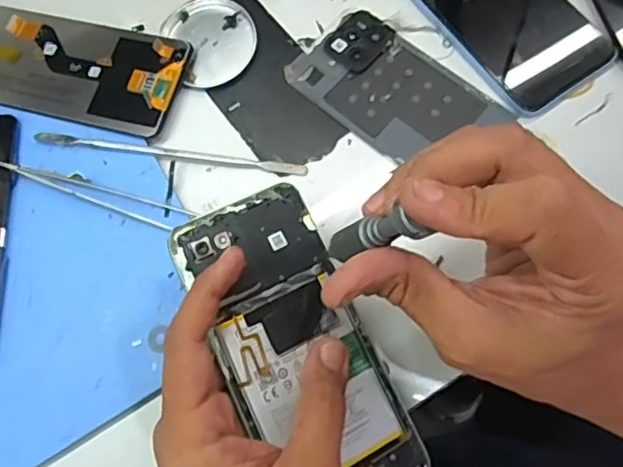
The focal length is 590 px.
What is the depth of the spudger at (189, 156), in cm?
36.8
